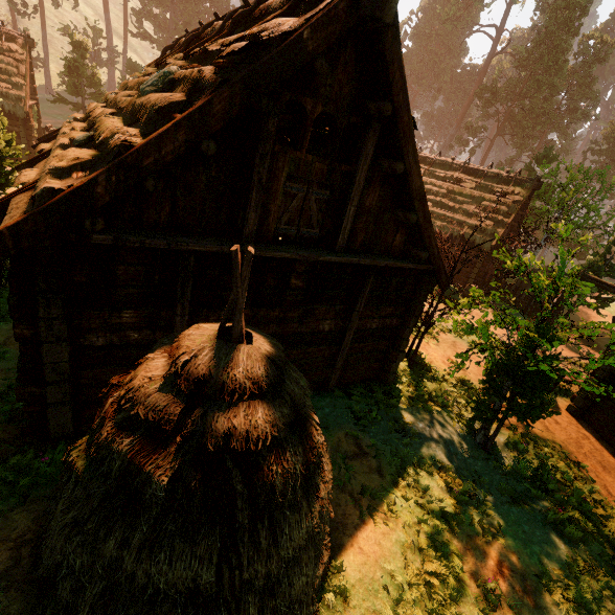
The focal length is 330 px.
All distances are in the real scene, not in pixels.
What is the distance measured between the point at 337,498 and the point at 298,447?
126 inches

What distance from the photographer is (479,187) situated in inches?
939

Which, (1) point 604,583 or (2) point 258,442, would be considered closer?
(2) point 258,442

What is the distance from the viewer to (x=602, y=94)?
7188 cm

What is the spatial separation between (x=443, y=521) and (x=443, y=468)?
4.33 feet

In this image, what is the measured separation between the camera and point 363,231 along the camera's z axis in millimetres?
7425

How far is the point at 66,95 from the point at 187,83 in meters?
65.9

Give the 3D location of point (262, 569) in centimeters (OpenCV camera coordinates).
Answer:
(-41, 236, 294)

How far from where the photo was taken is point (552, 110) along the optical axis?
1999 inches

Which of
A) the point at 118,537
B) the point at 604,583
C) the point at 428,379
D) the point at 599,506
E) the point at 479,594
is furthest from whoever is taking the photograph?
the point at 428,379

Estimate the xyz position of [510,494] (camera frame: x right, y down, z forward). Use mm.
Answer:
(4616, 4240, 7353)

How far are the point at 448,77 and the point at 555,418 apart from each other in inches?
2629

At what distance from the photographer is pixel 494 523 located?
645 centimetres

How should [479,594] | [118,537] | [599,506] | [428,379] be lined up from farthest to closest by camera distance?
[428,379]
[599,506]
[479,594]
[118,537]

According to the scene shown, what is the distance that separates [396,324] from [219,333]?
664 cm

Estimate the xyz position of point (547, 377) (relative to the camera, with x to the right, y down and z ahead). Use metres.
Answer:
(5.21, 1.52, 7.09)

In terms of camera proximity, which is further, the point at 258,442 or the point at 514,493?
the point at 514,493

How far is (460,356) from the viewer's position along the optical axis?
22.7ft

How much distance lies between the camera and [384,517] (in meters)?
5.74

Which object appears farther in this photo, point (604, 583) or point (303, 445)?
point (604, 583)

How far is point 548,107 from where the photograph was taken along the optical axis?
47.4 m

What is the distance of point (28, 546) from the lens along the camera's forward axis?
149 inches

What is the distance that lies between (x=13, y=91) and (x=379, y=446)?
31.3m
